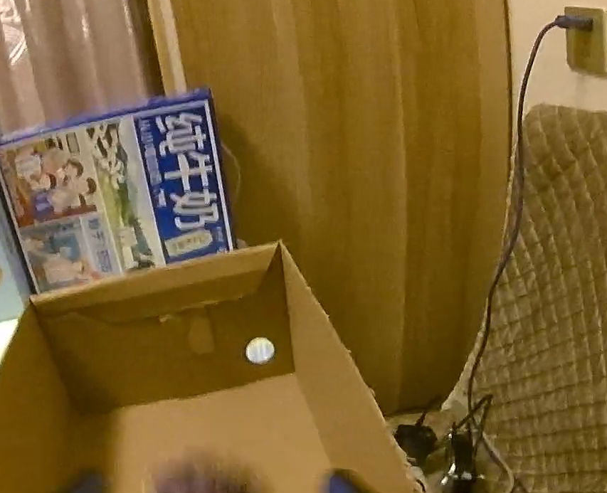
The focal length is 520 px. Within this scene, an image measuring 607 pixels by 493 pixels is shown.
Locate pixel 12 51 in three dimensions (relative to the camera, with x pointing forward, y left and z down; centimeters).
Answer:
(126.3, 76.8, -58.5)

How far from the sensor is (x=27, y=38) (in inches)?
49.67

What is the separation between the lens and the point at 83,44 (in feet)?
4.480

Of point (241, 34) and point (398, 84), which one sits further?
point (398, 84)

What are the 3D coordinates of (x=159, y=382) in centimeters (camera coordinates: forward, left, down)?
(44.5, 12.6, 11.8)

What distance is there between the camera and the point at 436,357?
97.8 cm

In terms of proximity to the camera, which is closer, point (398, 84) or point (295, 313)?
point (295, 313)

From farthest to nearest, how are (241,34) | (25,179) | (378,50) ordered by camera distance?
(378,50), (241,34), (25,179)

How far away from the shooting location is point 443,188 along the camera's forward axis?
84.8cm

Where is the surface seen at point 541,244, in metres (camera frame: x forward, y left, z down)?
(0.704, -0.338, -0.016)

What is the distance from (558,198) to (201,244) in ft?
1.572

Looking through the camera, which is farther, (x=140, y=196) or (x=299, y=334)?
(x=140, y=196)

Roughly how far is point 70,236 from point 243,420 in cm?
36.1

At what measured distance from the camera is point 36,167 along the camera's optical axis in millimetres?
592

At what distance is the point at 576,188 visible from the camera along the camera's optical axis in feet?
2.065

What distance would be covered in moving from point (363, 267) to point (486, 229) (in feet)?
0.781

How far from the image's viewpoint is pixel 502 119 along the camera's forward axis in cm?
82.6

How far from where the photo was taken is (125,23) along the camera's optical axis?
1.343 metres

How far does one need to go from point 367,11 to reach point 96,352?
0.583 metres

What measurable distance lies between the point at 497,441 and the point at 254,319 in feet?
1.799

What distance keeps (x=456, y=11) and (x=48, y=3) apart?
1121 millimetres

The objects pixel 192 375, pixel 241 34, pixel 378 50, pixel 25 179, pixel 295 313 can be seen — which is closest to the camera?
pixel 295 313

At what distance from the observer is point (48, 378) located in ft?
1.282
